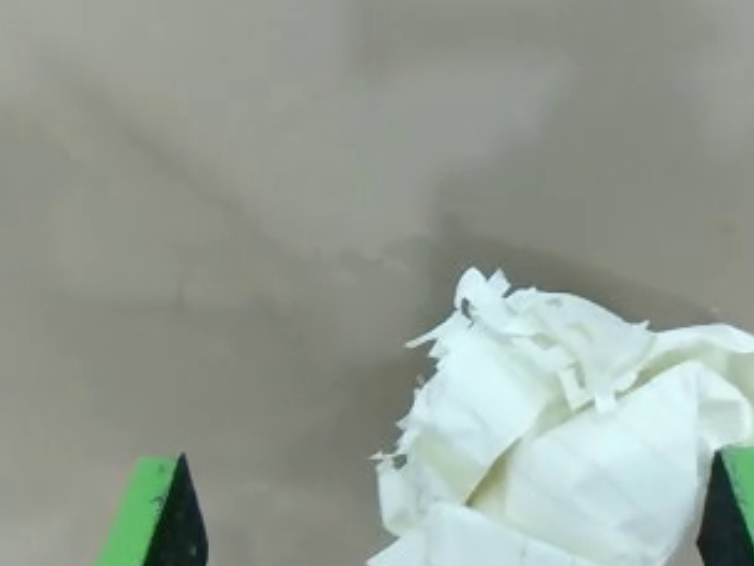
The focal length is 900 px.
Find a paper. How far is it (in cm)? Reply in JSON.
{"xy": [561, 433], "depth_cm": 12.8}
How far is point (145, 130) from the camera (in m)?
0.153
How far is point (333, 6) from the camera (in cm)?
14.4
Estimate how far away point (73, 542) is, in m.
0.178
